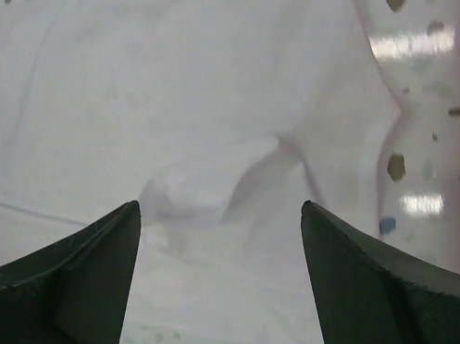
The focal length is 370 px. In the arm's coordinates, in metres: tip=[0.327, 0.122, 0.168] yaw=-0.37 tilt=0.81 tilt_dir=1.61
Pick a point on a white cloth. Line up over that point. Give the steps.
White cloth: pixel (206, 79)
Where the gripper would land: (295, 163)
Error right in the picture ≈ -0.075 m
Error up in the picture ≈ 0.067 m
Picture right, in the arm's axes = (cos(yaw), sin(yaw)) = (cos(-0.37), sin(-0.37)) = (0.932, -0.362)
Picture up, in the arm's axes = (-sin(yaw), cos(yaw)) = (0.362, 0.932)
Move = error right × picture right + error up × picture up = -0.075 × (0.932, -0.362) + 0.067 × (0.362, 0.932) = (-0.046, 0.090) m
New position = tip + move = (0.327, 0.122) + (-0.046, 0.090) = (0.281, 0.212) m
Length of the move = √((-0.046)² + 0.090²) = 0.101 m
Lined up to begin with (within 0.02 m)? 0.101 ≥ 0.02, so no
